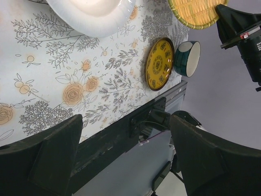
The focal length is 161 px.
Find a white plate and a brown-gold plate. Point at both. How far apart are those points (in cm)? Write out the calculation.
White plate: pixel (91, 14), depth: about 23.0 cm
Brown-gold plate: pixel (159, 63), depth: about 46.8 cm
Difference across the image: about 14.6 cm
Depth difference = 46.8 - 23.0 = 23.8 cm
Distance = sqrt(difference across the image^2 + depth difference^2) = sqrt(14.6^2 + 23.8^2) = 27.9 cm
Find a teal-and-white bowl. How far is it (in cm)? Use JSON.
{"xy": [188, 57], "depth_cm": 47.4}
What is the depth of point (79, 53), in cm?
26.3
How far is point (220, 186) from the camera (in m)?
0.070
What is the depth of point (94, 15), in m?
0.232
